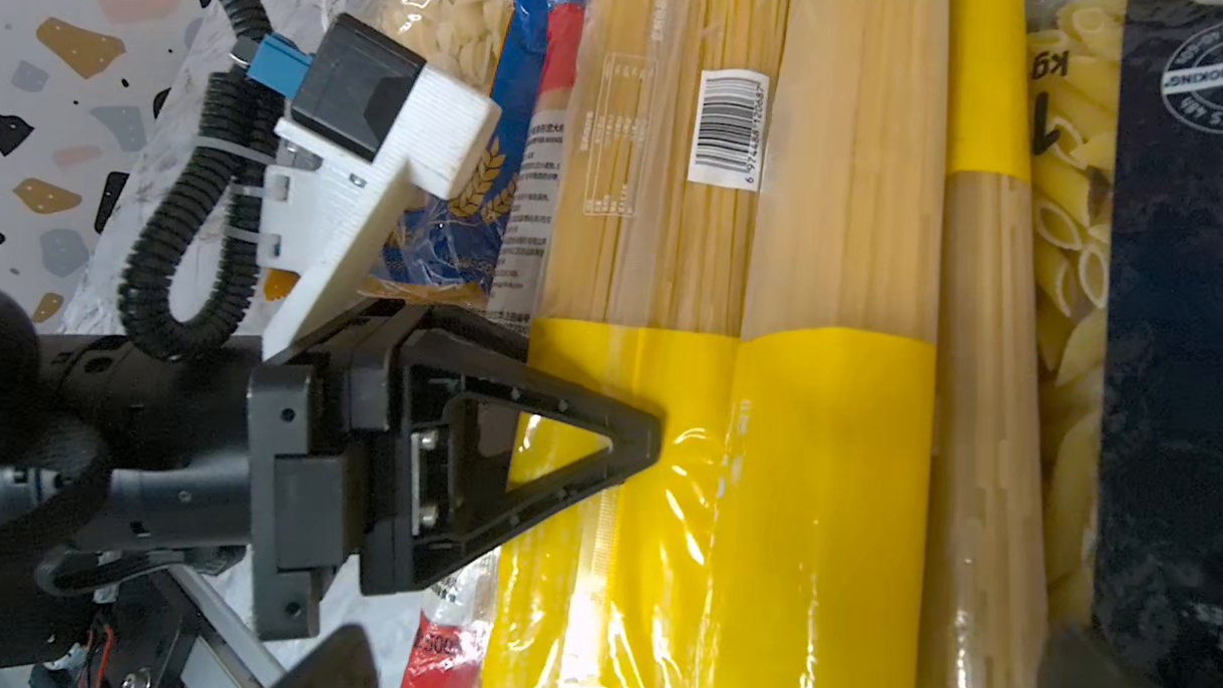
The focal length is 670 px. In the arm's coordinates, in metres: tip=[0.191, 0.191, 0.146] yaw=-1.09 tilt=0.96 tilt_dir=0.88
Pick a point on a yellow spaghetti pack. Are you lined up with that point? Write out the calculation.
Yellow spaghetti pack: at (667, 259)
Going straight down, the gripper lands at: (825, 626)
Offset right in the image ≈ -0.052 m
Offset up in the image ≈ 0.093 m
Image right, in the arm's axes = (cos(yaw), sin(yaw)) = (cos(-1.09), sin(-1.09)) = (0.462, -0.887)
Image up, in the arm's axes = (-sin(yaw), cos(yaw)) = (0.887, 0.462)
Move = offset right × image right + offset up × image up = -0.052 × (0.462, -0.887) + 0.093 × (0.887, 0.462) = (0.058, 0.089) m
Target = tip + move = (0.191, 0.191) + (0.058, 0.089) = (0.249, 0.280) m
Distance to move = √(0.058² + 0.089²) = 0.106 m
Lined up (within 0.02 m)? 0.106 ≥ 0.02, so no
